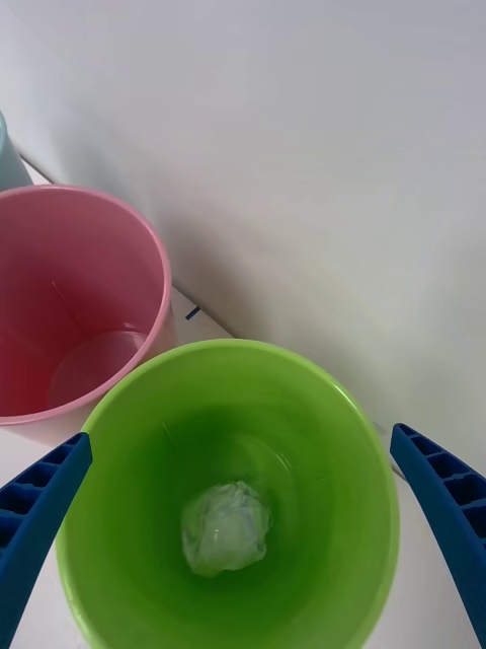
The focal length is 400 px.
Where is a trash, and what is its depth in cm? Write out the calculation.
Position in the image: (225, 527)
Opposite edges: (181, 539), (270, 517)
Apparent size = sqrt((270 - 181)^2 + (539 - 517)^2) = 92 px
True size ≈ 7.7 cm
Depth = focal length * true size / apparent size = 400 * 7.7 / 92 = 33.5 cm
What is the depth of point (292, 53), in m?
0.203
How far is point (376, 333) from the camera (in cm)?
29.7
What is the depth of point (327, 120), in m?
0.213
